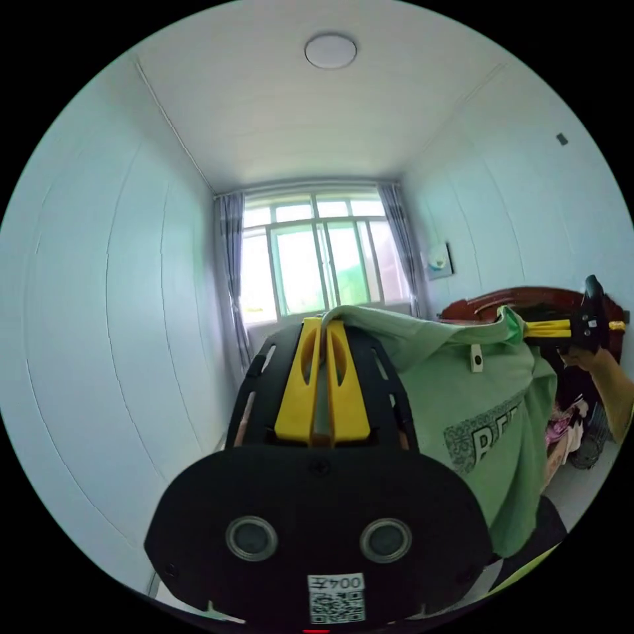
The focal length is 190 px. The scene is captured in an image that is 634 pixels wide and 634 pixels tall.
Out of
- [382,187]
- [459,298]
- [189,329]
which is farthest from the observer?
[382,187]

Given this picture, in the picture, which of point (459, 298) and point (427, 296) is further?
point (427, 296)

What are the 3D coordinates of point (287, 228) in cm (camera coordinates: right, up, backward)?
(-46.1, 143.6, -258.5)

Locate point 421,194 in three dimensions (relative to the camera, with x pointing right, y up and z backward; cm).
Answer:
(160.7, 199.3, -221.5)

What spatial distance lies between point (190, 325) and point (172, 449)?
45.65 inches

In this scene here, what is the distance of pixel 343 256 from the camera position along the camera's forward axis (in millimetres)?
2708

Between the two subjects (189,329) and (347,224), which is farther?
(347,224)

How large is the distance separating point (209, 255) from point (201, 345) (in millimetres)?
1213

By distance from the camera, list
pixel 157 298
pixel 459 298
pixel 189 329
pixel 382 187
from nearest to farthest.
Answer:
pixel 157 298, pixel 189 329, pixel 459 298, pixel 382 187

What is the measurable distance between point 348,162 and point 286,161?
92.4 cm

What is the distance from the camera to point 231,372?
2.45 metres

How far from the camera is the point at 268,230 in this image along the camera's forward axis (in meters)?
2.53

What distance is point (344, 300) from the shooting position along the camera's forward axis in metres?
2.70

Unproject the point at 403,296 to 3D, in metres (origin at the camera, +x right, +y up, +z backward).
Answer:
(1.394, 0.431, -2.847)

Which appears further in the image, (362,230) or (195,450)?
(362,230)

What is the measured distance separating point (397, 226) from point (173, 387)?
3.58m

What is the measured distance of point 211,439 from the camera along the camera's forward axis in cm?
150.7

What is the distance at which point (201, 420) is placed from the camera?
145.2 centimetres

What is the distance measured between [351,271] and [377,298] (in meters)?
0.59

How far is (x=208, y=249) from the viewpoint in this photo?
83.10 inches

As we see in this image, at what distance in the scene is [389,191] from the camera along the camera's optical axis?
8.657 ft

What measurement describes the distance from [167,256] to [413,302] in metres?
3.22

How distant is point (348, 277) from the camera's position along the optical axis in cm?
272.8
